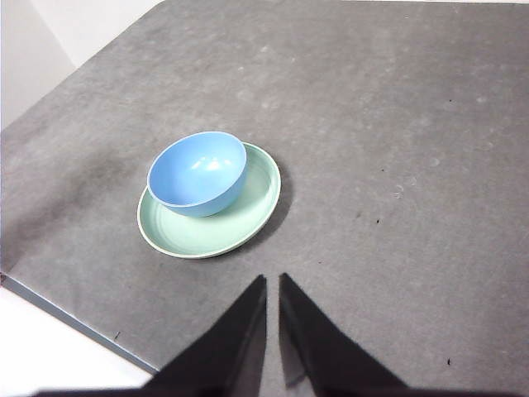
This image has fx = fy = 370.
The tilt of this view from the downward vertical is 41 deg.
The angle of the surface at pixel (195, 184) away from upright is 69 deg.
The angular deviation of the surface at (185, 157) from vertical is 33 deg.
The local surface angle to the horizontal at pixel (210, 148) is 57 deg.
